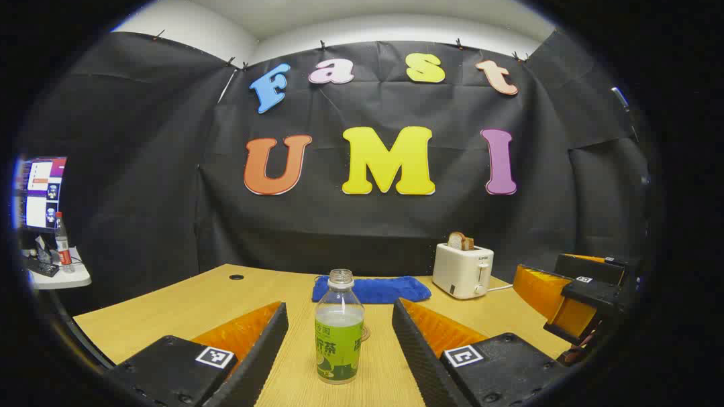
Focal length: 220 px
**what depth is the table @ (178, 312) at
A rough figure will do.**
28 cm

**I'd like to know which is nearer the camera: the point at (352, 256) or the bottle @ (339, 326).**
the bottle @ (339, 326)

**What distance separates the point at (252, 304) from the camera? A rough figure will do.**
41 cm

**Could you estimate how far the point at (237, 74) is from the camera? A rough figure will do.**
91 cm

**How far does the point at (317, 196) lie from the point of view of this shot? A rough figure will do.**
76 cm

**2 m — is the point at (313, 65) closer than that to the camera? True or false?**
true

